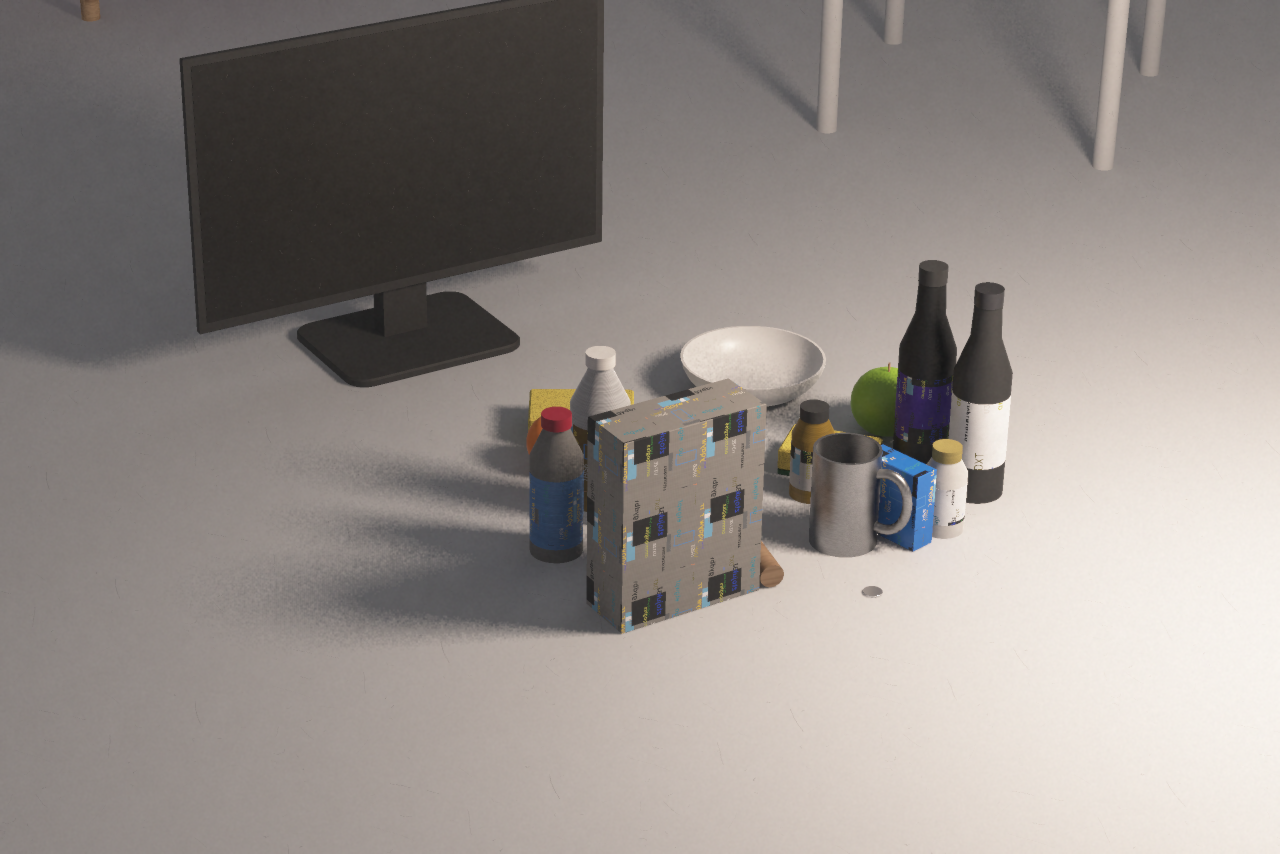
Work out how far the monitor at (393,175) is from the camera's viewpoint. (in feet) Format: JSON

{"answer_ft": 10.2}

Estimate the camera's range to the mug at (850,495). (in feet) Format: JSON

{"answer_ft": 9.0}

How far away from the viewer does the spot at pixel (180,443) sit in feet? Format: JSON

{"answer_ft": 9.8}

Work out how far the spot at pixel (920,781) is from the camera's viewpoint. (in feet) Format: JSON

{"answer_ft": 8.0}

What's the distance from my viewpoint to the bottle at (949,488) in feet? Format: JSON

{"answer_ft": 9.2}

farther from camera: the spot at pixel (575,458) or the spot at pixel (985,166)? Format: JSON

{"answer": "spot at pixel (985,166)"}

